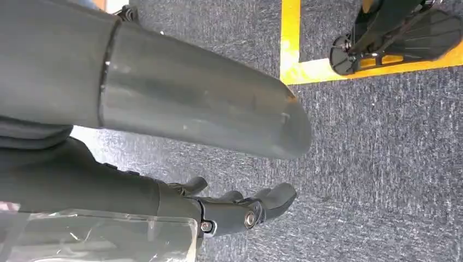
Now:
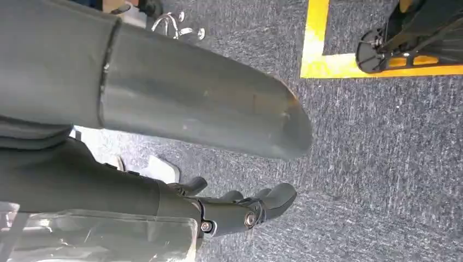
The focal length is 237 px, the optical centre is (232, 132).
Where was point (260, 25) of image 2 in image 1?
[237, 39]
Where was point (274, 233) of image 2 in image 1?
[269, 242]
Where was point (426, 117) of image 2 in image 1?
[399, 111]
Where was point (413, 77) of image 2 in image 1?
[383, 76]
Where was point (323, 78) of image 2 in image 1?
[302, 83]
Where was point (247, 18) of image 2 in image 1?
[224, 33]
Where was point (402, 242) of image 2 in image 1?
[392, 235]
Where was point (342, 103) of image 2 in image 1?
[322, 105]
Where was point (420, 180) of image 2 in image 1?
[402, 172]
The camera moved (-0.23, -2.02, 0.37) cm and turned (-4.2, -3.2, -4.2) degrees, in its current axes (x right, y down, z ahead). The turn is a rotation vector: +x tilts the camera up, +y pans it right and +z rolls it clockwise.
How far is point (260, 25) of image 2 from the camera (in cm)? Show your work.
Match in image 1: (237, 39)
Lens distortion: small
Without the rotation = (237, 39) rotated by (4.2, 3.2, 4.2) degrees = (258, 19)
Disparity in y = 19 - 25 = -6 px, too small to triangulate
Depth by eye ≈ 70.1 cm
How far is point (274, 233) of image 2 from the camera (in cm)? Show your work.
Match in image 1: (269, 242)
Lens distortion: small
Without the rotation = (269, 242) rotated by (4.2, 3.2, 4.2) degrees = (274, 225)
Disparity in y = 225 - 233 = -8 px, too small to triangulate
Depth by eye ≈ 67.3 cm
